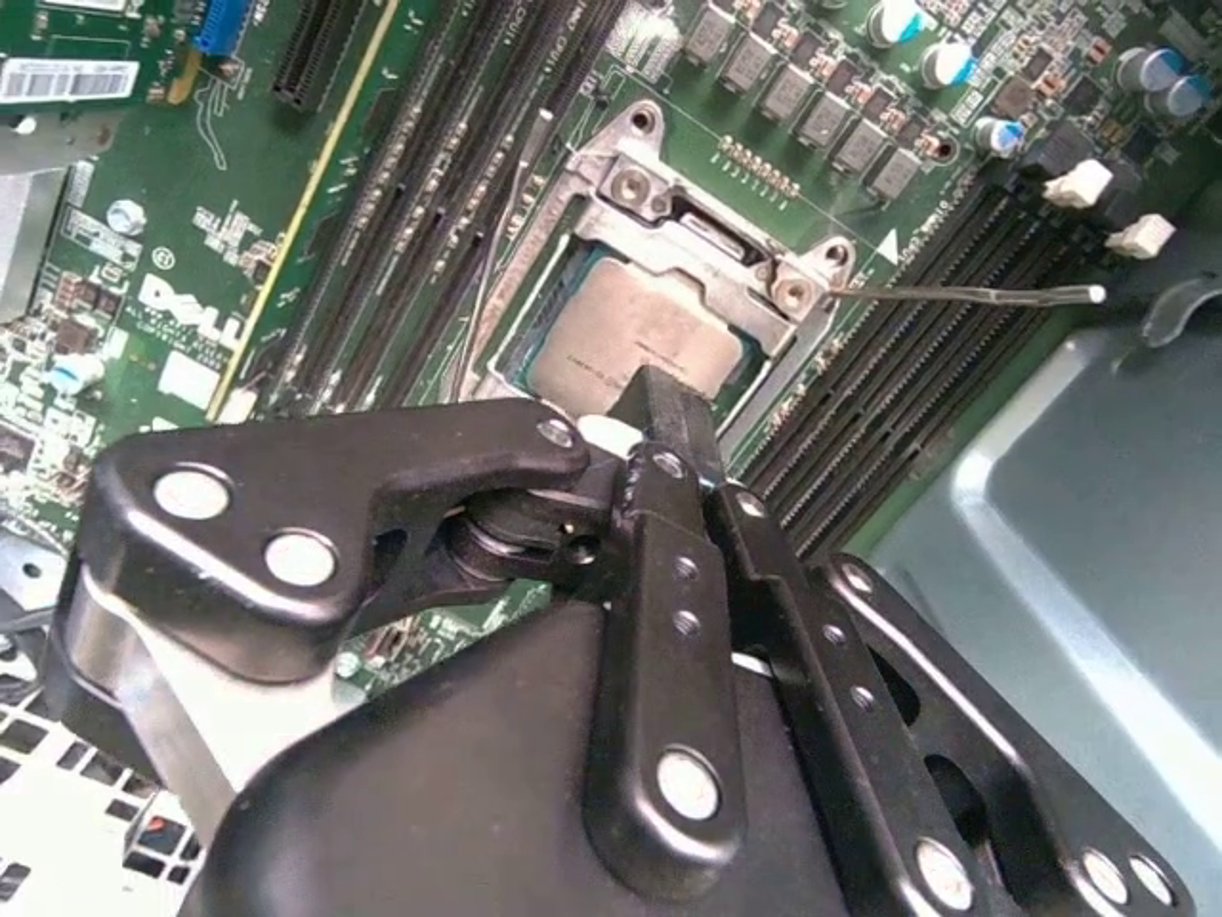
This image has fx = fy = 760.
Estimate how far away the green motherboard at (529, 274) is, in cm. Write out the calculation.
Real span: about 26.9 cm
Endpoints: (39, 274), (1114, 274)
Span in pixels = 1114 - 39 = 1075 px
Depth = focal length * real span / span in pixels = 760 * 26.9 / 1075 = 19.0 cm
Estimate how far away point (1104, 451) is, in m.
0.175
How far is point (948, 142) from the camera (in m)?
0.175
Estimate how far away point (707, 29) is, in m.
0.158
